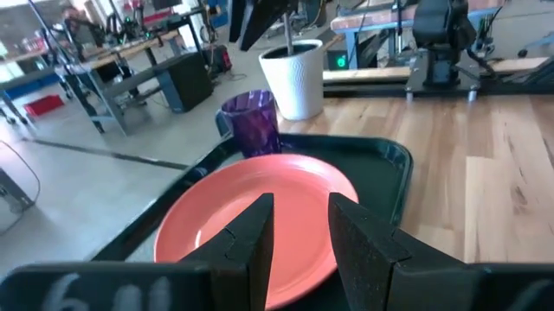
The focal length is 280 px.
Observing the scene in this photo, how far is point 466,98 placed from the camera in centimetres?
52.6

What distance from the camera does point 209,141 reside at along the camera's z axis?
2766mm

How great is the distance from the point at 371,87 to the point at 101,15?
4.53m

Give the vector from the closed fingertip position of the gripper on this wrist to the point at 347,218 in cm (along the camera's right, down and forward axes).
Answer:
(1.0, -0.1, -2.6)

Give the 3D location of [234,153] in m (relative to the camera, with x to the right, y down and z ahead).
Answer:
(-0.089, -0.010, 0.557)

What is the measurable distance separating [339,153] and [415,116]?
0.566ft

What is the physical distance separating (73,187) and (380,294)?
10.663ft

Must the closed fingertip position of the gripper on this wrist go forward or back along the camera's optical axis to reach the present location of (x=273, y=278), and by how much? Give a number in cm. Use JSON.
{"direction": "forward", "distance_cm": 18.8}

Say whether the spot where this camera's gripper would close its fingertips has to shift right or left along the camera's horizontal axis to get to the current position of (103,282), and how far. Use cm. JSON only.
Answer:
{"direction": "left", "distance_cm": 3.2}

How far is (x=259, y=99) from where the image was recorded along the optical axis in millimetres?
477

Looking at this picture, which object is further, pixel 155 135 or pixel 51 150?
pixel 51 150

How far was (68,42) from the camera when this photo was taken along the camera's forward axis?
3234 millimetres

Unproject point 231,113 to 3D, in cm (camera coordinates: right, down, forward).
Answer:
(-7.5, -7.2, 44.7)

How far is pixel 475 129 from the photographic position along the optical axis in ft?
1.45

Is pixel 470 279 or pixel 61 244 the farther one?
pixel 61 244

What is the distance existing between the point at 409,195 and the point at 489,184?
0.10m

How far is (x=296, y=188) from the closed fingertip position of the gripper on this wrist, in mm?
302

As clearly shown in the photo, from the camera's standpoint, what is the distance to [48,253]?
189.1 centimetres

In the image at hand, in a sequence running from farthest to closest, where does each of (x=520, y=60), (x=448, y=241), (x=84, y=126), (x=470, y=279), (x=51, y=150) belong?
(x=84, y=126)
(x=51, y=150)
(x=520, y=60)
(x=448, y=241)
(x=470, y=279)

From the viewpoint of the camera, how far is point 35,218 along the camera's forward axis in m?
2.32

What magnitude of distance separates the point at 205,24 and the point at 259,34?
5102 mm

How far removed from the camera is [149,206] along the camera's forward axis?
0.44 m

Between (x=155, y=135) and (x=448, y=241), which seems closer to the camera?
(x=448, y=241)

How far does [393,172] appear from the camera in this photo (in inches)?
15.81

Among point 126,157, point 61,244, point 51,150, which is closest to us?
point 61,244

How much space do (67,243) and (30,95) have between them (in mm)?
4434

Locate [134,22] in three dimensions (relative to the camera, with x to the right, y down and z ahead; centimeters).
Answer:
(-191.3, -180.1, 368.3)
